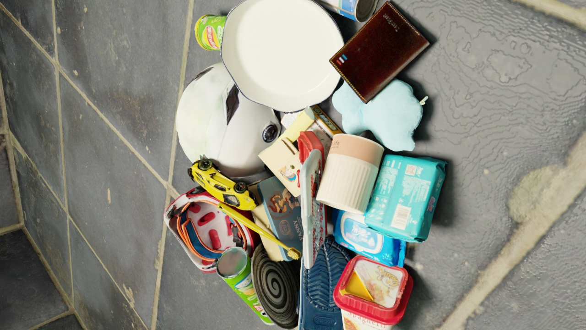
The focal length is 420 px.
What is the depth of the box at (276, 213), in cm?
85.8
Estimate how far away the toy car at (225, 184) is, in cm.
81.4
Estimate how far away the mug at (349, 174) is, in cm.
66.6
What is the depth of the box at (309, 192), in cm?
72.0
